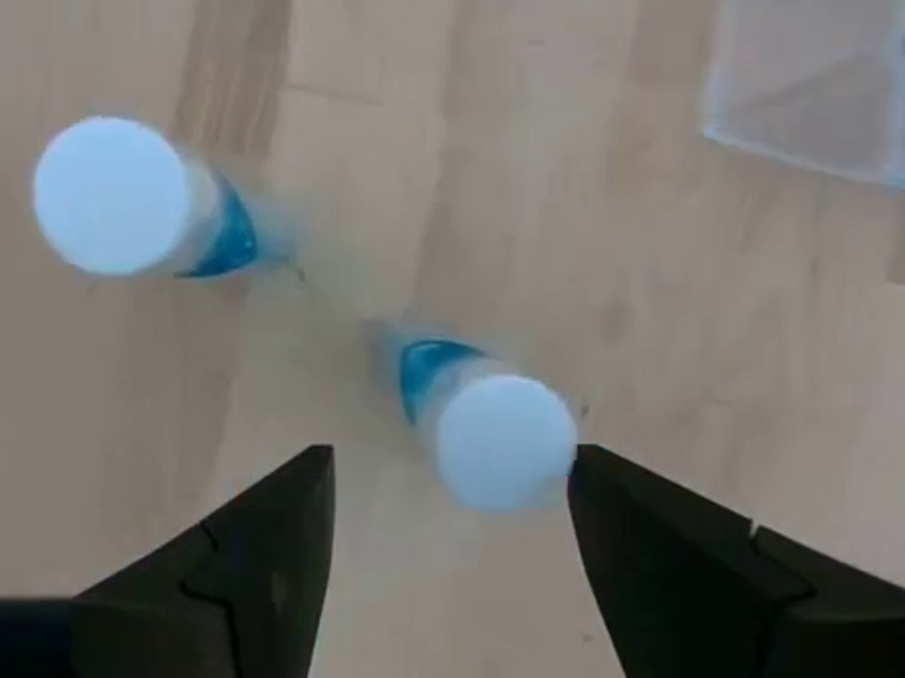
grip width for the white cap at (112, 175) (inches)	0.8
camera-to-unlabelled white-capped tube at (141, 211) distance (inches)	3.6
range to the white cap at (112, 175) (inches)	3.5
